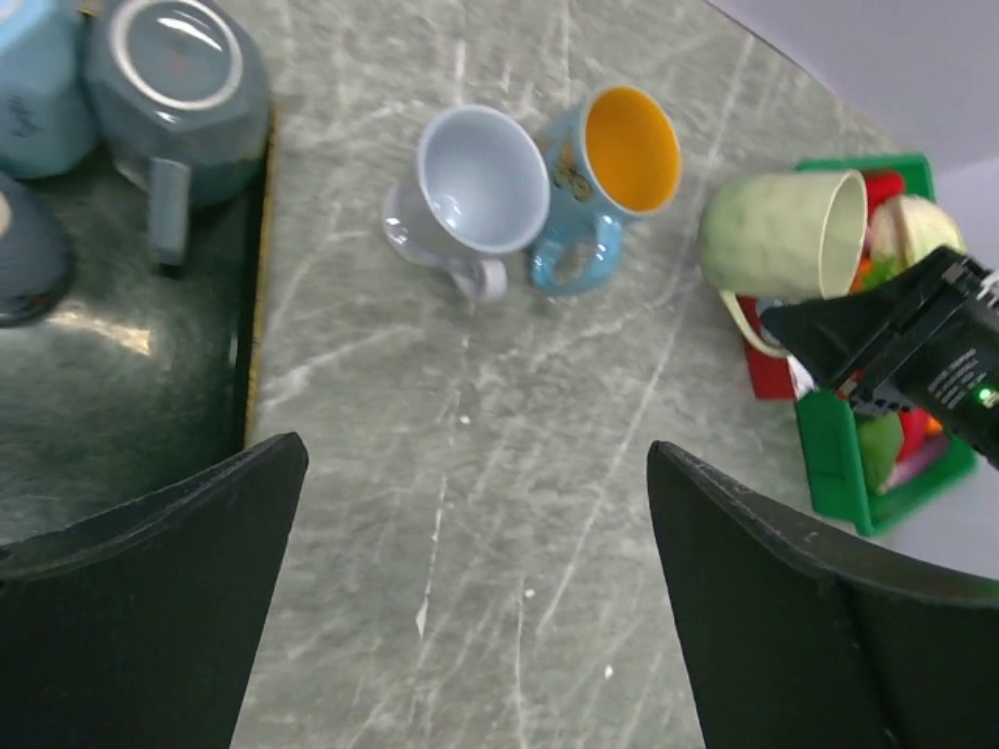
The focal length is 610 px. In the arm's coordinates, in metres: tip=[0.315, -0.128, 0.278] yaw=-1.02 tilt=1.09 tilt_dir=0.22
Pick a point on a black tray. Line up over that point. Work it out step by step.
Black tray: at (127, 389)
Where the gripper would land: (261, 446)
Error right in the picture ≈ -0.073 m
Error up in the picture ≈ 0.031 m
Picture right, in the arm's axes = (cos(yaw), sin(yaw)) = (cos(-1.02), sin(-1.02)) = (0.523, -0.852)
Picture up, in the arm's axes = (-sin(yaw), cos(yaw)) = (0.852, 0.523)
Move = error right × picture right + error up × picture up = -0.073 × (0.523, -0.852) + 0.031 × (0.852, 0.523) = (-0.012, 0.078) m
Goal = tip + move = (0.315, -0.128) + (-0.012, 0.078) = (0.303, -0.050) m
Length of the move = √((-0.012)² + 0.078²) = 0.079 m
Lined up before moving (within 0.02 m)? 0.079 ≥ 0.02, so no
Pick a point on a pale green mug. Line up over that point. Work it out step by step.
Pale green mug: at (782, 234)
Where the gripper would land: (261, 446)
Error right in the picture ≈ 0.277 m
Error up in the picture ≈ 0.140 m
Picture right, in the arm's axes = (cos(yaw), sin(yaw)) = (cos(-1.02), sin(-1.02)) = (0.523, -0.852)
Picture up, in the arm's axes = (-sin(yaw), cos(yaw)) = (0.852, 0.523)
Move = error right × picture right + error up × picture up = 0.277 × (0.523, -0.852) + 0.140 × (0.852, 0.523) = (0.264, -0.163) m
Goal = tip + move = (0.315, -0.128) + (0.264, -0.163) = (0.579, -0.291) m
Length of the move = √(0.264² + (-0.163)²) = 0.310 m
Lined up before moving (within 0.02 m)? 0.310 ≥ 0.02, so no
